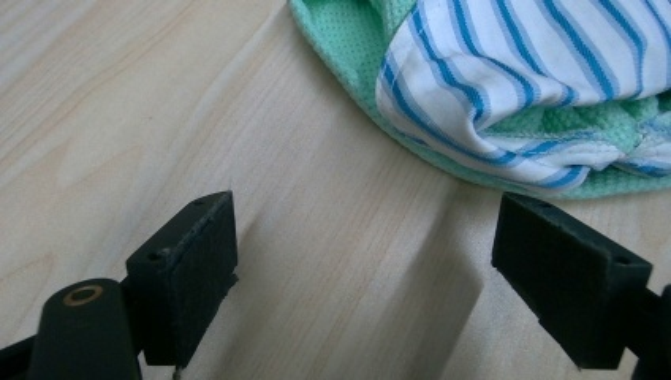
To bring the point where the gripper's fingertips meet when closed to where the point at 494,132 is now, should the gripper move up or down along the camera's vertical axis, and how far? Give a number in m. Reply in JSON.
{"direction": "up", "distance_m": 0.023}

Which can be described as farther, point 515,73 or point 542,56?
point 542,56

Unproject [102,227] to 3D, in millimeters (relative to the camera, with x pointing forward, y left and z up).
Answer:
(107, 73, -12)

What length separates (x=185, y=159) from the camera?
115 mm

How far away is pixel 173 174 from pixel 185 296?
58 millimetres

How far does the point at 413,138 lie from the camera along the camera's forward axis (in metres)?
0.12

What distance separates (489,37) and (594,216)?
0.235 feet

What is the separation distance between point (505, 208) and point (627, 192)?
0.07 meters

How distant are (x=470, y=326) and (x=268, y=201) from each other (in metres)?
0.07

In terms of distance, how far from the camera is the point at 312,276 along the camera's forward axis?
0.11m

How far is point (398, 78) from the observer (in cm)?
10.9

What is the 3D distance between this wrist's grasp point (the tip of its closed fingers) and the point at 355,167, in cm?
1.5

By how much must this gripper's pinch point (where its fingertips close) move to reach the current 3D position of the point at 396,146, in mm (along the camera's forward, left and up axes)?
(8, -11, 22)

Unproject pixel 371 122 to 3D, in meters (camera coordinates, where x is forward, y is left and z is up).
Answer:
(0.123, -0.013, 0.024)

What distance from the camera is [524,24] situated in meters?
0.12

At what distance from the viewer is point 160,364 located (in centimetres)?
6.5

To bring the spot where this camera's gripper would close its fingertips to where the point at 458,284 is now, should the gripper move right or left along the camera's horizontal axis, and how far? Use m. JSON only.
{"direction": "right", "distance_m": 0.028}

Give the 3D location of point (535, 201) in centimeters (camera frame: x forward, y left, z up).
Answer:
(8.2, -4.9, -0.3)

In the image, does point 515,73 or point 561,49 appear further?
point 561,49

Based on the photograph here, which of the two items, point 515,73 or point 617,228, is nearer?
point 515,73

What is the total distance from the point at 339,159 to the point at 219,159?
4.1 cm

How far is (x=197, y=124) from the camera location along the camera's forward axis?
4.68 inches

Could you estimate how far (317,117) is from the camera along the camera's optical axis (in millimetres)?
122

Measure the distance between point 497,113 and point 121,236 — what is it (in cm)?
11.6

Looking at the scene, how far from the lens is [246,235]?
10.8 cm
